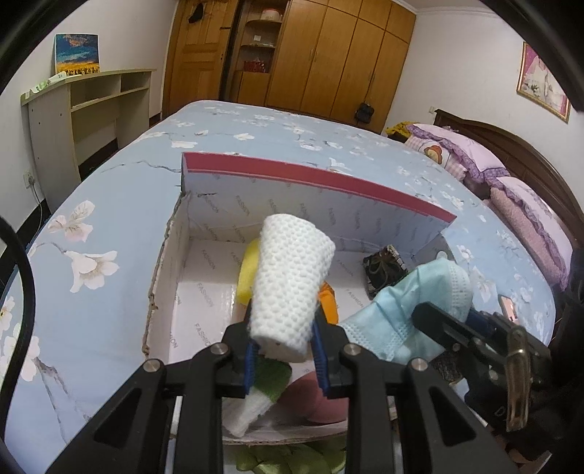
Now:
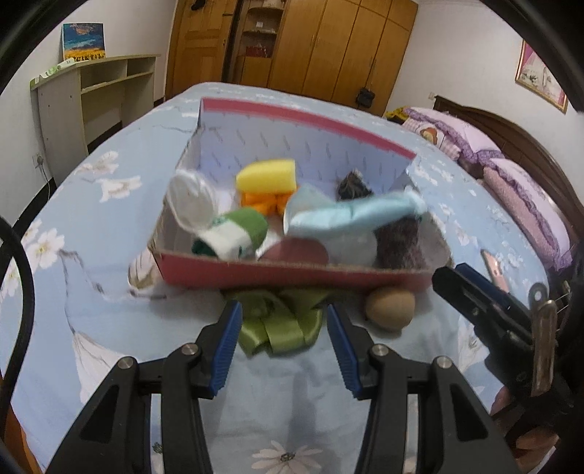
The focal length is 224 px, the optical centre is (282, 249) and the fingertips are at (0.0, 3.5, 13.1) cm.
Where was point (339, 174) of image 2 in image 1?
[366, 243]
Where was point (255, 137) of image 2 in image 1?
[263, 205]
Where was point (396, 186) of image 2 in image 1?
[426, 249]
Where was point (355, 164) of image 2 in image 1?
[387, 232]
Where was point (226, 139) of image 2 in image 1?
[223, 208]
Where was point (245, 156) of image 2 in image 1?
[250, 228]
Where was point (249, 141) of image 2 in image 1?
[254, 210]
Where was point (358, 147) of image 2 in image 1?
[394, 214]
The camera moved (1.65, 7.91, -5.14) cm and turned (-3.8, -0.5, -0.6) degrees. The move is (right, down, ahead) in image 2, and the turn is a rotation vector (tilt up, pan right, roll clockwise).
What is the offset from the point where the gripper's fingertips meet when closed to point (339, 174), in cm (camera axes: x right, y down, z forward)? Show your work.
Same point in image 1: (366, 243)
Lens distortion: too large to triangulate
Depth by eye ~ 28.2 cm
Right of the camera ~ 7.7 cm
Down from the camera ~ -10.1 cm
From the fingertips = (right, down, depth) - fingertips = (7.7, -10.1, 28.2) - (0.0, 3.5, 13.1) = (7.7, -13.6, 15.1) cm
Between the fingers? no
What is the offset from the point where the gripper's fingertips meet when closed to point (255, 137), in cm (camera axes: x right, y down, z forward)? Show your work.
Same point in image 1: (263, 205)
Lens distortion: too large to triangulate
Depth by eye ~ 23.0 cm
Right of the camera ~ -3.0 cm
Down from the camera ~ -12.7 cm
From the fingertips = (right, down, depth) - fingertips = (-3.0, -12.7, 23.0) - (0.0, 3.5, 13.1) = (-3.0, -16.2, 9.9) cm
Between the fingers? no
